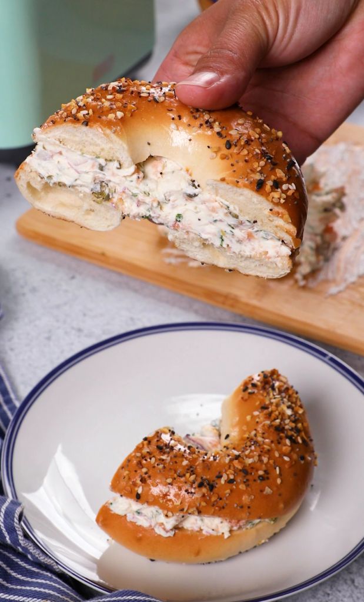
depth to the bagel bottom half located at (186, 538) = 42.5 cm
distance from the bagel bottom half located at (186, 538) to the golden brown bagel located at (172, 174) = 14.8 cm
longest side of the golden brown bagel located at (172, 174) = 11.3 cm
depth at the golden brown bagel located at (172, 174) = 42.1 cm
